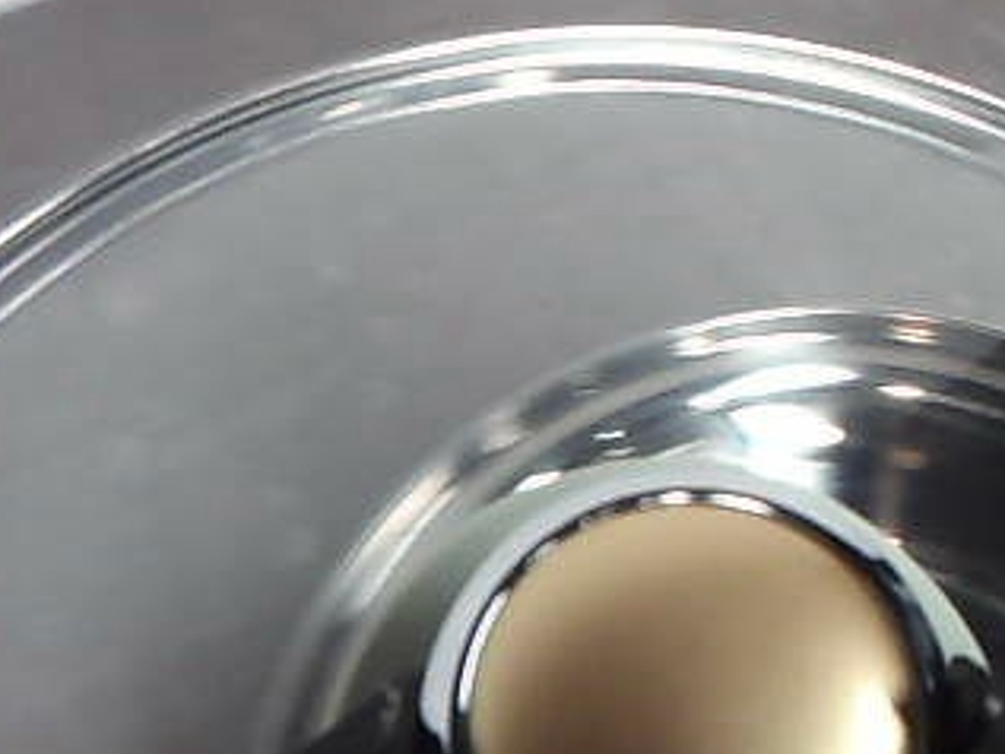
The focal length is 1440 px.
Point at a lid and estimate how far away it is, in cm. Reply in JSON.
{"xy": [1, 622], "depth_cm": 47.7}
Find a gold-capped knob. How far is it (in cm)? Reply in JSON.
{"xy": [699, 679], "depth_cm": 11.2}
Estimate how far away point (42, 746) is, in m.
0.45
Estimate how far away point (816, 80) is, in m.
0.18
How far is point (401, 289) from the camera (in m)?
0.54
